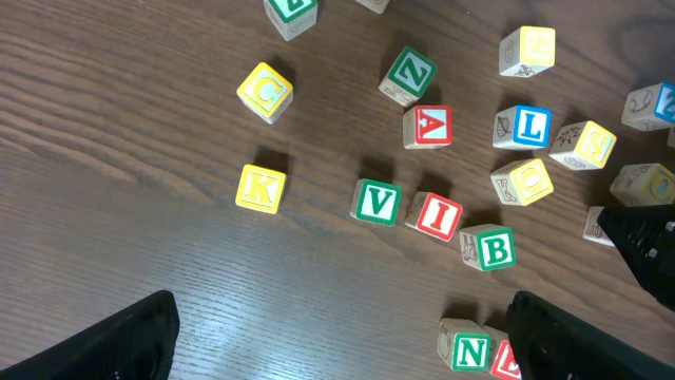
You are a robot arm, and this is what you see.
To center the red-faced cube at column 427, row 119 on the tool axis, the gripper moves 6.6cm to the right and 0.6cm up.
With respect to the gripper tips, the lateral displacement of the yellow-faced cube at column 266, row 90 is 5.2cm to the left.
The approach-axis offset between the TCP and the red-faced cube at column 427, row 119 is 18.5cm.
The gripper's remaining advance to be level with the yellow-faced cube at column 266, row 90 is 17.9cm.
